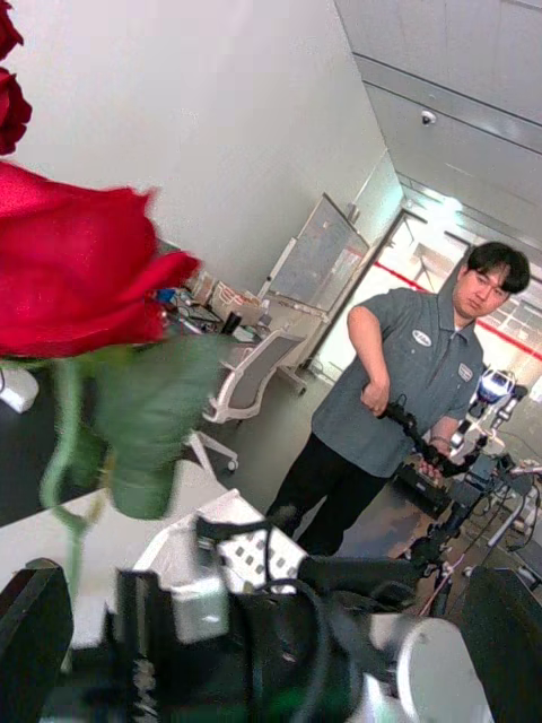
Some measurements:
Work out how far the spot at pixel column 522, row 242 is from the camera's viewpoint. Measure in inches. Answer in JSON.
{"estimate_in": 189.8}

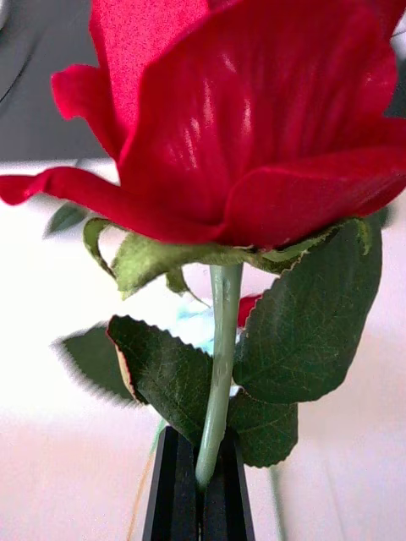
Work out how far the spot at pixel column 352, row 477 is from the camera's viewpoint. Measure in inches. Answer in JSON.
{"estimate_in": 15.4}

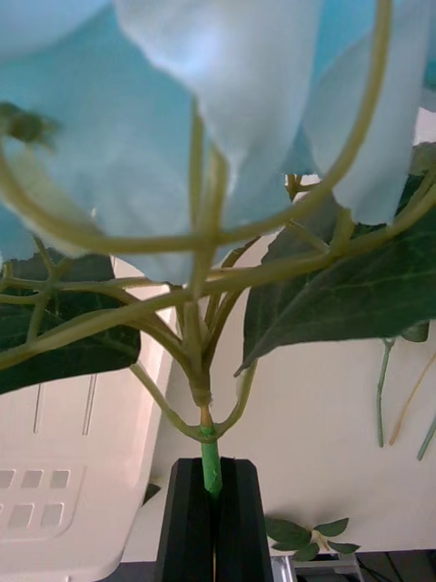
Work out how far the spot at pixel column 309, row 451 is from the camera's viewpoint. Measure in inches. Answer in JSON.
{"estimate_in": 18.4}

